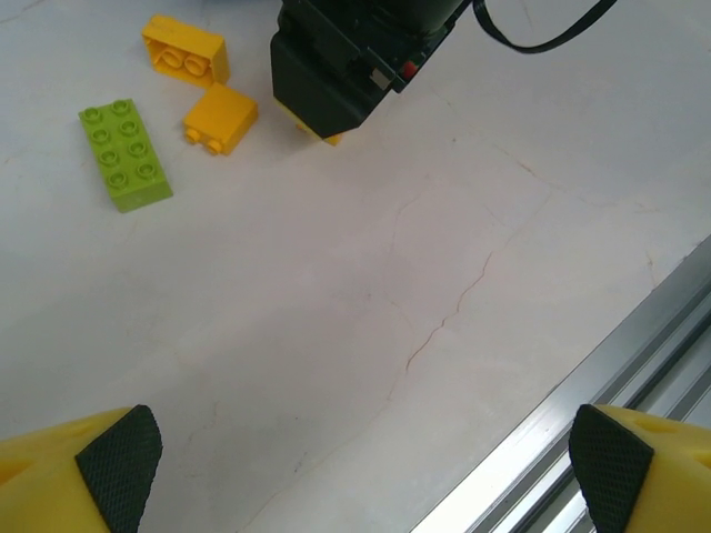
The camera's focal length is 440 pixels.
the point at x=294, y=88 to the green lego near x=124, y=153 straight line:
10.9 cm.
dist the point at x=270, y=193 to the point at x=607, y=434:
23.3 cm.
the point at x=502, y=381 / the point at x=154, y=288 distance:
20.6 cm.
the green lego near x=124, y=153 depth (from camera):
25.1 cm.
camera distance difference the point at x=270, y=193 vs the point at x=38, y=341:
5.1 cm.
